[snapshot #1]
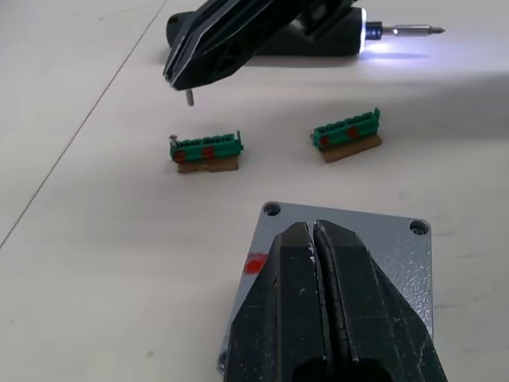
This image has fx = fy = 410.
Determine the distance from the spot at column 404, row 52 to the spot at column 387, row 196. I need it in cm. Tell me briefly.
17.4 centimeters
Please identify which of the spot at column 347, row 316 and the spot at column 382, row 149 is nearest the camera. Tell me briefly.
The spot at column 347, row 316, I think.
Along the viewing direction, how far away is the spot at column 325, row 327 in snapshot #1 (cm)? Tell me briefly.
Maybe 6.1 centimeters.
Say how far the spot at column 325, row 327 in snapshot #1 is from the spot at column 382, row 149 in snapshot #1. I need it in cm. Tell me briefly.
Roughly 23.8 centimeters.
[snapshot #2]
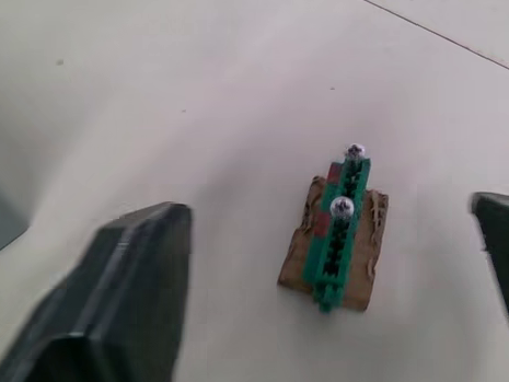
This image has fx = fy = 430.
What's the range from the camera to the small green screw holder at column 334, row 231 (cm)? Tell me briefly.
Looks like 12.0 centimeters.
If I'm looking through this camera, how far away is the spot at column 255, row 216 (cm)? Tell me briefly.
The camera is 13.4 centimeters from the spot at column 255, row 216.
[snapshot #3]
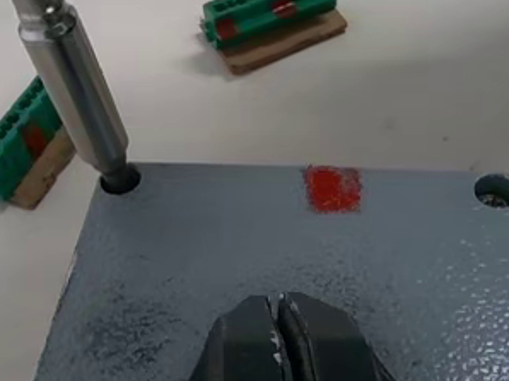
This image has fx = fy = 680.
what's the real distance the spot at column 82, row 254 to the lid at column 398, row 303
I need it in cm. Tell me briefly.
Estimated: 5.7 centimeters.
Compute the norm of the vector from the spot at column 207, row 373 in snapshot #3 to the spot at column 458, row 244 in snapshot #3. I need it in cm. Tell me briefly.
roughly 6.0 centimeters
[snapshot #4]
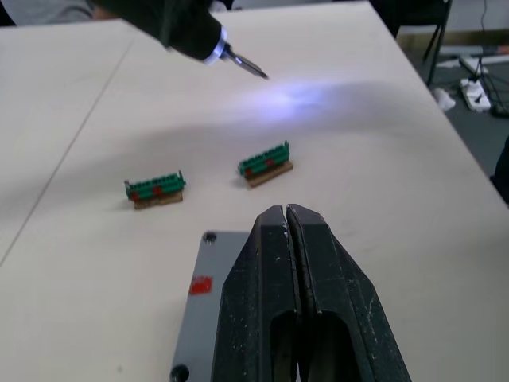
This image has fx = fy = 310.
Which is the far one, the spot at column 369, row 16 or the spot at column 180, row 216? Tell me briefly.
That's the spot at column 369, row 16.
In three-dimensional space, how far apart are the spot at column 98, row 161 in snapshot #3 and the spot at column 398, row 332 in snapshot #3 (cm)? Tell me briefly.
~6.5 centimeters
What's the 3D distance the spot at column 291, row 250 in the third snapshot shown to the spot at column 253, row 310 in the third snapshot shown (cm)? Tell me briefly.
It's about 3.1 centimeters.
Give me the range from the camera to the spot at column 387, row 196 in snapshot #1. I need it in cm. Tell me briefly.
Looks like 25.1 centimeters.
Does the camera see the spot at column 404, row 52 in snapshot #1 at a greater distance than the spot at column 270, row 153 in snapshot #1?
yes
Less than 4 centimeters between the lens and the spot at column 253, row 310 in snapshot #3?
no
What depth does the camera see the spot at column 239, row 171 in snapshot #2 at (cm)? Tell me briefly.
It's about 14.3 centimeters away.
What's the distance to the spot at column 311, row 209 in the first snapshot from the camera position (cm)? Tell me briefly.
Around 17.3 centimeters.
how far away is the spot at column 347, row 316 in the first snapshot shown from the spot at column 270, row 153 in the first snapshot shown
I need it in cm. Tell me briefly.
Approximately 23.0 centimeters.
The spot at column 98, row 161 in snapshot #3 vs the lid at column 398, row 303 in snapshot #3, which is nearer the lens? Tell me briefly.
It looks like the lid at column 398, row 303 in snapshot #3 is nearer.
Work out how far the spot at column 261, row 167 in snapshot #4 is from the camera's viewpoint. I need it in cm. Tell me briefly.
Depth: 27.6 centimeters.
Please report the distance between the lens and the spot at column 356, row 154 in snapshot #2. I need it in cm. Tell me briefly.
About 13.1 centimeters from the camera.
